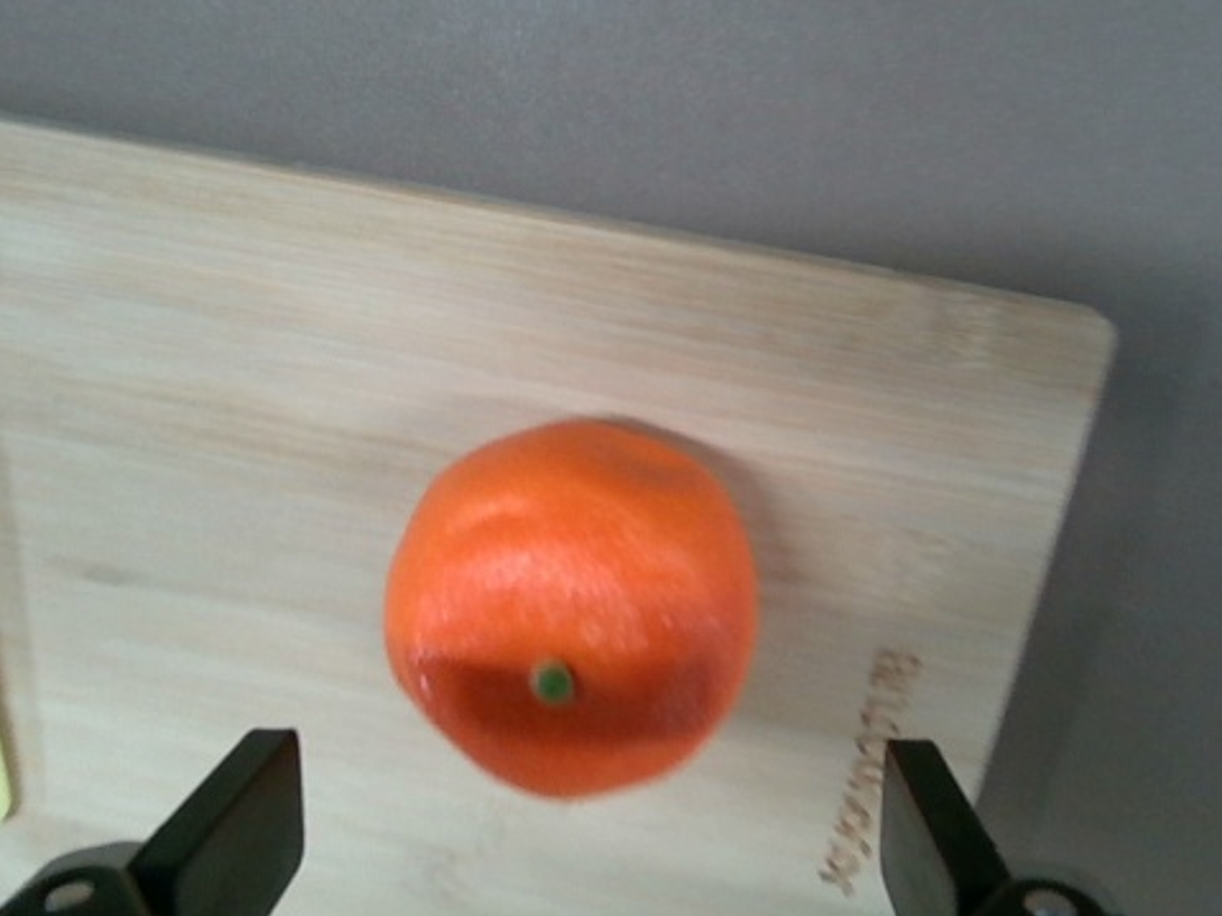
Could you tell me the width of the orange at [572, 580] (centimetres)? 7.1 centimetres, roughly.
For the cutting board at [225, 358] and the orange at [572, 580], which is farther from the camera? The cutting board is farther.
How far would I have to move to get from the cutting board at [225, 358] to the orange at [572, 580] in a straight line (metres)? Just about 0.108 metres.
